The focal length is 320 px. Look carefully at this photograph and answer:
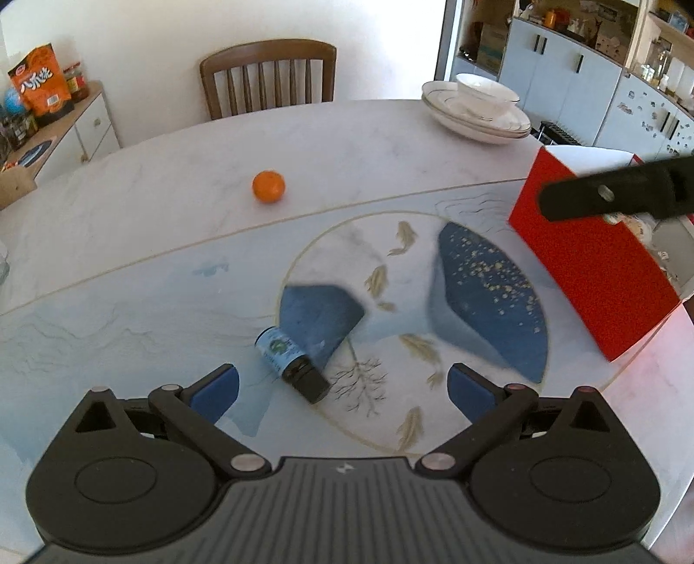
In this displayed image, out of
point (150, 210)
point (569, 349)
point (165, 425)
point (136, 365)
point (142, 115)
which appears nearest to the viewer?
point (165, 425)

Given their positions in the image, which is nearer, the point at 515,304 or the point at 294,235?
the point at 515,304

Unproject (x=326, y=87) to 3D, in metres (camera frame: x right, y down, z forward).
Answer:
(-0.060, -0.692, 0.966)

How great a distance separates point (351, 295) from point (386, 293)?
0.030 meters

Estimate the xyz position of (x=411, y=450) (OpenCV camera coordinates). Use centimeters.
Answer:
(4.7, 11.3, 20.4)

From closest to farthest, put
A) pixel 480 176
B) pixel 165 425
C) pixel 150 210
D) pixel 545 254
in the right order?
pixel 165 425 < pixel 545 254 < pixel 150 210 < pixel 480 176

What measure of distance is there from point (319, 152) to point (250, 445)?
1.210 ft

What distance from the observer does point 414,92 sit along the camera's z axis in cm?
120.5

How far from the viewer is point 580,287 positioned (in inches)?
10.53

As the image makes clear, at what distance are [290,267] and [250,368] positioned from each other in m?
0.103

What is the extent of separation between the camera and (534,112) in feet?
6.077

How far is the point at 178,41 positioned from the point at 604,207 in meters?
1.195

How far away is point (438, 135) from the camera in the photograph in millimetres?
472

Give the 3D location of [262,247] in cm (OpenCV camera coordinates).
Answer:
(-8.0, -4.1, 31.0)

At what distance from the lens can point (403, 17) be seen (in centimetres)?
90.1

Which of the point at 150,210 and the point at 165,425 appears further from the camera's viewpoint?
the point at 150,210

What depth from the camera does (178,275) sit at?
286 mm

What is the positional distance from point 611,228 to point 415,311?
0.664 feet

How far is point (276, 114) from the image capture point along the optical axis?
49.3cm

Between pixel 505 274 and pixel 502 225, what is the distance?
0.257 feet

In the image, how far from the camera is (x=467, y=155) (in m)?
0.439

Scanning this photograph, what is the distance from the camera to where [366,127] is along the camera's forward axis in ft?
1.541

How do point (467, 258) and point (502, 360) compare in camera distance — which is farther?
point (467, 258)
